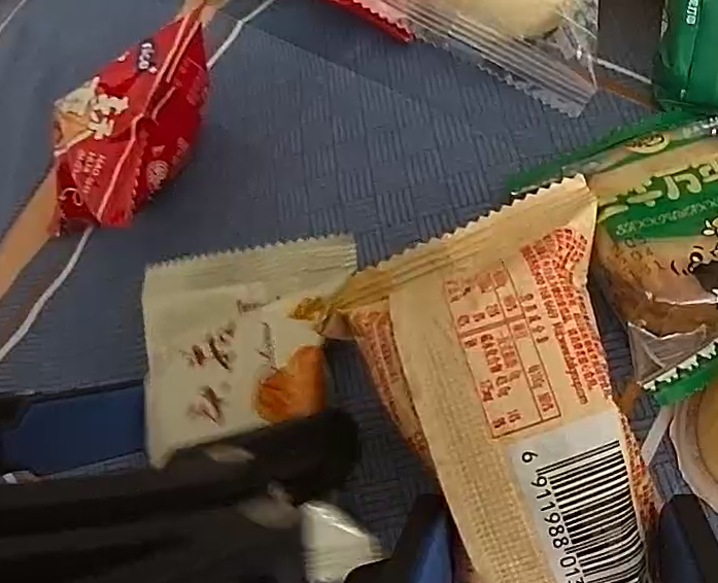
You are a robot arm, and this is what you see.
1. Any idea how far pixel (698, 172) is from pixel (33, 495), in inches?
Approximately 5.8 inches.
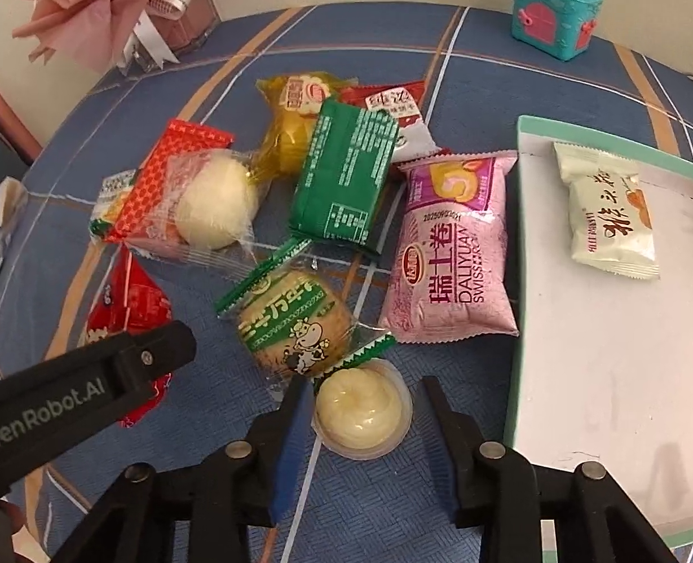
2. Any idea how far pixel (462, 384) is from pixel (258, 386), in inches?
Approximately 4.0 inches.
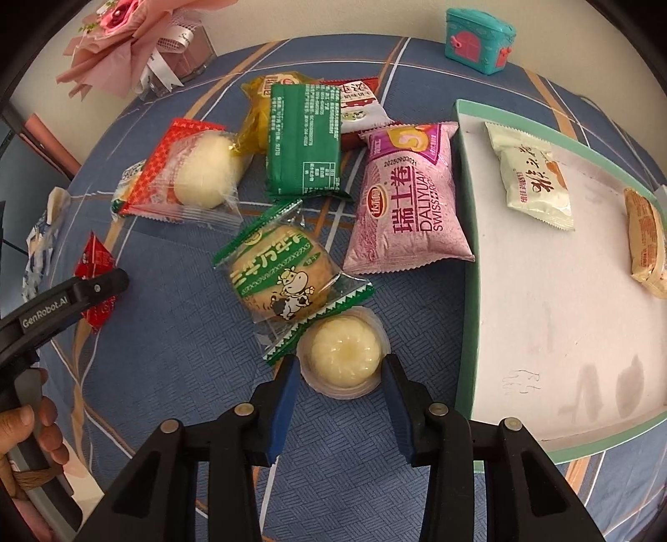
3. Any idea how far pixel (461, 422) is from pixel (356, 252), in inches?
Approximately 3.6 inches.
